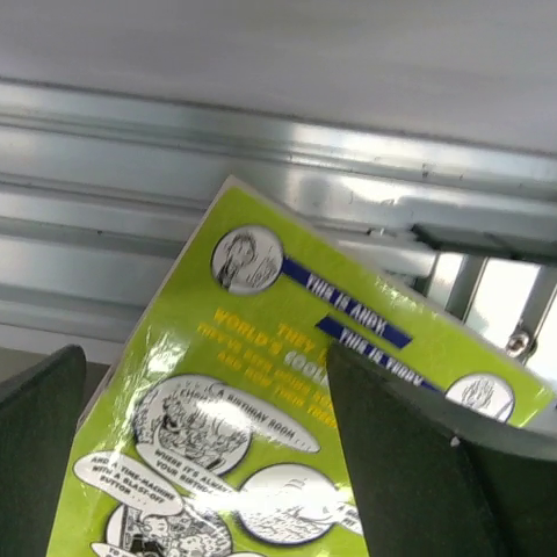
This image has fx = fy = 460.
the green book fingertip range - 0.04 meters
